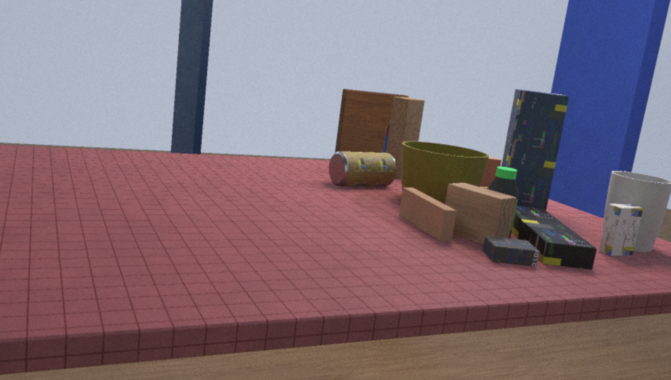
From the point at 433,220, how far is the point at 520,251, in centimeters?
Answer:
~14.1 cm.
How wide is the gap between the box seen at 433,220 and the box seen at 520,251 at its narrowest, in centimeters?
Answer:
~4.8 cm.
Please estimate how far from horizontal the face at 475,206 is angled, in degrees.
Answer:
~90 deg.
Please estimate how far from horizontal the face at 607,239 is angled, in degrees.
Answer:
~90 deg.
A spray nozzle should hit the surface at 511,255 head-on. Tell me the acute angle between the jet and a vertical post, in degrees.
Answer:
~90 deg.
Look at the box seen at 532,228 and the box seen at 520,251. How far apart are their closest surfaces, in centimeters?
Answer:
~1.5 cm.
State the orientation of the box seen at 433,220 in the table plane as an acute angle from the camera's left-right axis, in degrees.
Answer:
~70 deg.
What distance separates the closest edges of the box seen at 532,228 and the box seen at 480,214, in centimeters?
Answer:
~2.9 cm.
